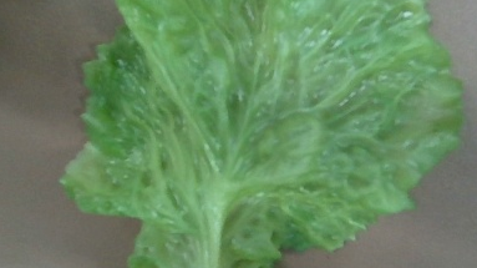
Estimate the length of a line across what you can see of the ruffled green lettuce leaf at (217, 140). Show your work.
Physical size ≈ 10.7 cm
Opposite edges: (101, 46), (344, 243)
Size in pixels = sqrt((344 - 101)^2 + (243 - 46)^2) = 313 px
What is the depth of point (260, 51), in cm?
14.0
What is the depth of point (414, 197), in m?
0.17
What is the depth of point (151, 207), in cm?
15.2
